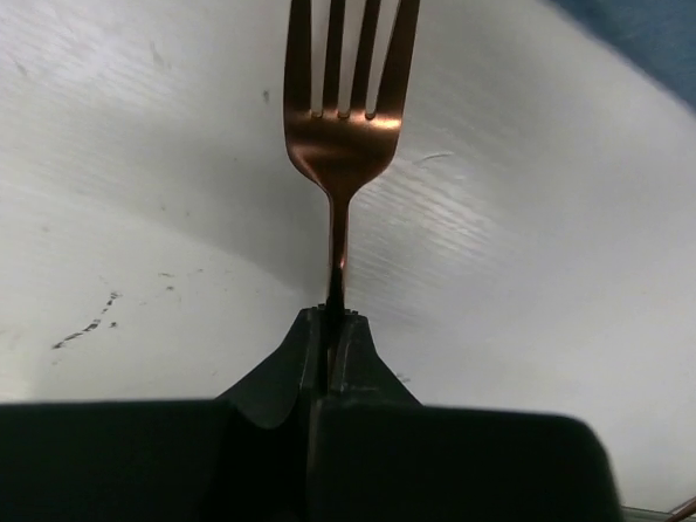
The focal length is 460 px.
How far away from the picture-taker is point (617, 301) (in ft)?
0.589

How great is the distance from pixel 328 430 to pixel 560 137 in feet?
0.404

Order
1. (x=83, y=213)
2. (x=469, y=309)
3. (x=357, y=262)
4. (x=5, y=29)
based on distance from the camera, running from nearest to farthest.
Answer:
(x=5, y=29)
(x=83, y=213)
(x=357, y=262)
(x=469, y=309)

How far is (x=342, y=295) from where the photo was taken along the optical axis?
0.146 m

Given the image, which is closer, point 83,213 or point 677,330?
point 83,213

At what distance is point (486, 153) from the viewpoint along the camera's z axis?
0.131 meters

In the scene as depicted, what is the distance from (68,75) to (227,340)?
0.327 feet

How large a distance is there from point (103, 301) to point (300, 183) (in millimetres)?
80

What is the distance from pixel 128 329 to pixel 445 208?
118mm

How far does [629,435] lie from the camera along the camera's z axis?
261mm

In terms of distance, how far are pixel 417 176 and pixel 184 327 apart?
98 mm

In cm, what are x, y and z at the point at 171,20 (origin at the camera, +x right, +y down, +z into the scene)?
(-3.9, -5.3, 10.1)

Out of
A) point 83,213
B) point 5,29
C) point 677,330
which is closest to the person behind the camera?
point 5,29

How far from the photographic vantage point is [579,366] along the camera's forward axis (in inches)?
8.16

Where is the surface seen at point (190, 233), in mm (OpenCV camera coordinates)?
(-48, -8, 139)

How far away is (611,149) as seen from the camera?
0.134 m

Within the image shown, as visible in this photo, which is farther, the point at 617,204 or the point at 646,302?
the point at 646,302

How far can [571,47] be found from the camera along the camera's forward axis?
11.2cm

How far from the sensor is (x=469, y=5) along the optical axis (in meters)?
0.105

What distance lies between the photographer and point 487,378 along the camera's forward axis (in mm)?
206

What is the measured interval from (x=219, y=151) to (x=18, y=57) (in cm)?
4.7

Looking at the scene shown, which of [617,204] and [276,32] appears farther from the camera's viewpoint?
[617,204]

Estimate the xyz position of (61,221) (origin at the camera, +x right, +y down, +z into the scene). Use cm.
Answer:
(-8.2, -1.1, 13.1)
